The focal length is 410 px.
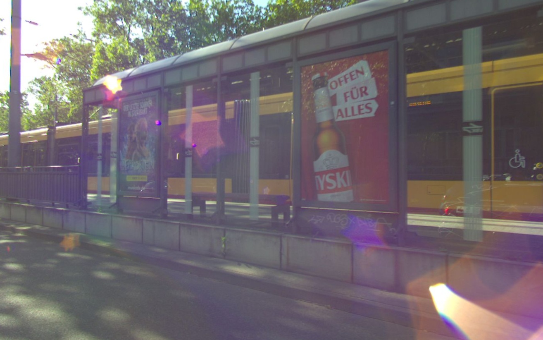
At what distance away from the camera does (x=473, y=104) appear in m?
4.33

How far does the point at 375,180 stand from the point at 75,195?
681 cm

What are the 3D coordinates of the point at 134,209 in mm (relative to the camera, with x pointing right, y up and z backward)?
(-2526, -706, -7389)

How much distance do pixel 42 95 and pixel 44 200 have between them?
148ft

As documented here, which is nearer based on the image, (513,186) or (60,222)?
(513,186)

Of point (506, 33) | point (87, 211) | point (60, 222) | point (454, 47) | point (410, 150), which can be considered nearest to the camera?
point (410, 150)

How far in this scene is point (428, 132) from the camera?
445 cm

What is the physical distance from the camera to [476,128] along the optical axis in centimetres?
431

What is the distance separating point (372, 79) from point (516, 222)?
8.65 ft

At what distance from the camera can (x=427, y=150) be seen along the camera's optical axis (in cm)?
453

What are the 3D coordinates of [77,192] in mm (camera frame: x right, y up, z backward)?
(-4265, -493, -8699)

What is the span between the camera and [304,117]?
17.6 ft

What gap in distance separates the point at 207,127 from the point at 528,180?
294 inches

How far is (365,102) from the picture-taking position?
16.2 feet

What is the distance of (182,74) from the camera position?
6894 mm

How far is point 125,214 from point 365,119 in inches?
186

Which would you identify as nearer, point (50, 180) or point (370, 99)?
point (370, 99)

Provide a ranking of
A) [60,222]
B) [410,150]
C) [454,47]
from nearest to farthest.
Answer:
[410,150], [454,47], [60,222]

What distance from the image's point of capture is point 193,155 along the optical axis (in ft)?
22.1

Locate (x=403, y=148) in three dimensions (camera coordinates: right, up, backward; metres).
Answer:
(1.42, 0.23, -4.67)

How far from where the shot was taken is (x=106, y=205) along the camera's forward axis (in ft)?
26.3

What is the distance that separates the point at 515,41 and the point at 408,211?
2808 millimetres

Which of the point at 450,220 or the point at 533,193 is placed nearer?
the point at 450,220
